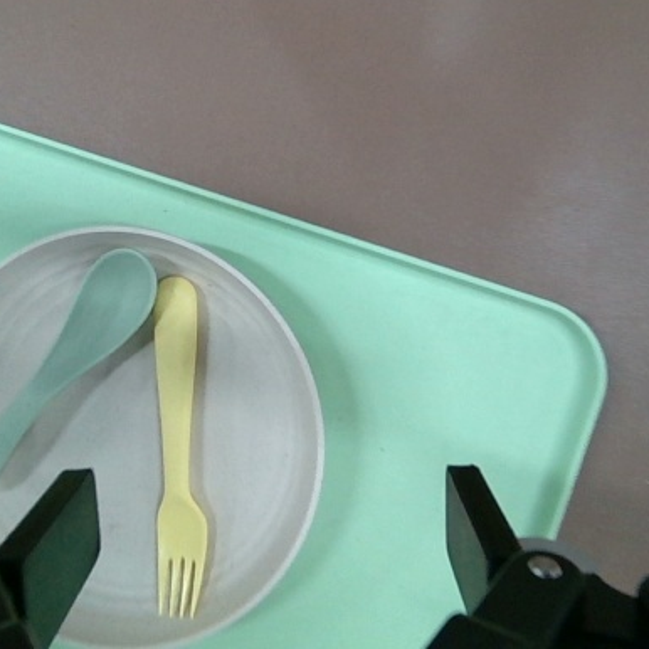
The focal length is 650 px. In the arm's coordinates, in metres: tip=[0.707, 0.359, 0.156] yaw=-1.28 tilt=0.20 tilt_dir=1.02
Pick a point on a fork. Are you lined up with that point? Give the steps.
Fork: pixel (182, 522)
Spot straight below the gripper: (334, 381)
Offset right in the picture ≈ -0.074 m
Offset up in the picture ≈ -0.067 m
Picture right, in the arm's axes = (cos(yaw), sin(yaw)) = (cos(-1.28), sin(-1.28)) = (0.287, -0.958)
Picture up, in the arm's axes = (-sin(yaw), cos(yaw)) = (0.958, 0.287)
Move = offset right · picture right + offset up · picture up = -0.074 · (0.287, -0.958) + (-0.067) · (0.958, 0.287) = (-0.085, 0.052) m
Target = tip + move = (0.707, 0.359) + (-0.085, 0.052) = (0.622, 0.411) m
Length of the move = √((-0.085)² + 0.052²) = 0.100 m
Lined up (within 0.02 m)? 0.100 ≥ 0.02, so no
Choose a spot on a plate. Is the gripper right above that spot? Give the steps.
Plate: pixel (256, 451)
Spot straight below the gripper: (334, 381)
Offset right in the picture ≈ -0.038 m
Offset up in the picture ≈ -0.034 m
Picture right, in the arm's axes = (cos(yaw), sin(yaw)) = (cos(-1.28), sin(-1.28)) = (0.287, -0.958)
Picture up, in the arm's axes = (-sin(yaw), cos(yaw)) = (0.958, 0.287)
Move = offset right · picture right + offset up · picture up = -0.038 · (0.287, -0.958) + (-0.034) · (0.958, 0.287) = (-0.043, 0.027) m
Target = tip + move = (0.707, 0.359) + (-0.043, 0.027) = (0.664, 0.386) m
Length of the move = √((-0.043)² + 0.027²) = 0.051 m
Lined up (within 0.02 m)? 0.051 ≥ 0.02, so no
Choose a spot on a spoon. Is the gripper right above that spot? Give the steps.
Spoon: pixel (115, 300)
Spot straight below the gripper: (334, 381)
Offset right in the picture ≈ -0.104 m
Offset up in the picture ≈ 0.042 m
Picture right, in the arm's axes = (cos(yaw), sin(yaw)) = (cos(-1.28), sin(-1.28)) = (0.287, -0.958)
Picture up, in the arm's axes = (-sin(yaw), cos(yaw)) = (0.958, 0.287)
Move = offset right · picture right + offset up · picture up = -0.104 · (0.287, -0.958) + 0.042 · (0.958, 0.287) = (0.010, 0.112) m
Target = tip + move = (0.707, 0.359) + (0.010, 0.112) = (0.717, 0.471) m
Length of the move = √(0.010² + 0.112²) = 0.112 m
Lined up (within 0.02 m)? 0.112 ≥ 0.02, so no
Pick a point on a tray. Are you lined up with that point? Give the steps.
Tray: pixel (443, 367)
Spot straight below the gripper: (334, 381)
Offset right in the picture ≈ 0.052 m
Offset up in the picture ≈ 0.007 m
Picture right, in the arm's axes = (cos(yaw), sin(yaw)) = (cos(-1.28), sin(-1.28)) = (0.287, -0.958)
Picture up, in the arm's axes = (-sin(yaw), cos(yaw)) = (0.958, 0.287)
Move = offset right · picture right + offset up · picture up = 0.052 · (0.287, -0.958) + 0.007 · (0.958, 0.287) = (0.022, -0.048) m
Target = tip + move = (0.707, 0.359) + (0.022, -0.048) = (0.729, 0.311) m
Length of the move = √(0.022² + (-0.048)²) = 0.053 m
Lined up (within 0.02 m)? 0.053 ≥ 0.02, so no
